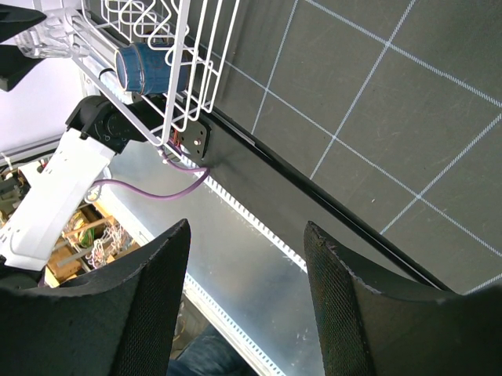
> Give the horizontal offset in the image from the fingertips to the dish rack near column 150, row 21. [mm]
Around 151 millimetres to the left.
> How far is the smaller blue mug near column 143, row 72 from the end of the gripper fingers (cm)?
About 30.8 centimetres from the smaller blue mug near column 143, row 72.
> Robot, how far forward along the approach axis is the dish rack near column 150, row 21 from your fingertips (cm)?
Around 40.2 centimetres to go.
